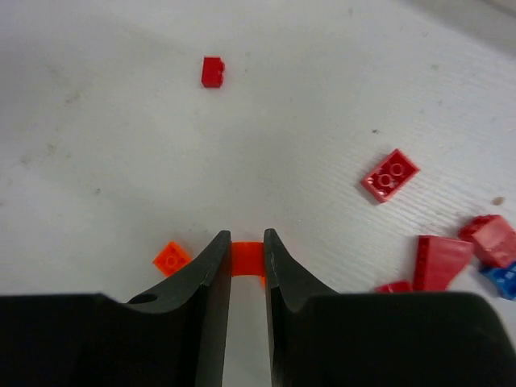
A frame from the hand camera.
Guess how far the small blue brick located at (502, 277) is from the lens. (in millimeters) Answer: The estimated depth of the small blue brick located at (502, 277) from the camera is 147 millimeters.
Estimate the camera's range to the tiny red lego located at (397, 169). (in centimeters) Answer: The tiny red lego located at (397, 169) lies at roughly 15.9 centimeters from the camera.
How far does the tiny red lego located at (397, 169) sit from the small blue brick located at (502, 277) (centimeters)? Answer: As the crow flies, the small blue brick located at (502, 277) to the tiny red lego located at (397, 169) is 6.9 centimeters.
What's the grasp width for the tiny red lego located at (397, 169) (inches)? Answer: A grasp on the tiny red lego located at (397, 169) requires a jaw opening of about 0.6 inches.
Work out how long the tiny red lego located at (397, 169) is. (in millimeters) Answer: The estimate for the length of the tiny red lego located at (397, 169) is 25 millimeters.
